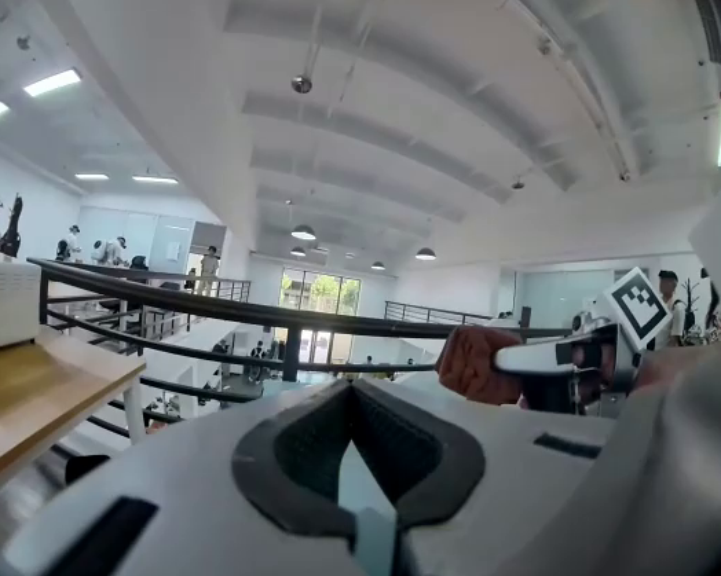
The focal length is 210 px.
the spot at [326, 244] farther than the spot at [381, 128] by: 13.3 feet
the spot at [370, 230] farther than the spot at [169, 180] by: 11.0 feet
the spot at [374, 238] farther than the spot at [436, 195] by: 7.1 feet
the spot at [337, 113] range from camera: 8.7 feet
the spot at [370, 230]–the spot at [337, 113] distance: 12.8 feet
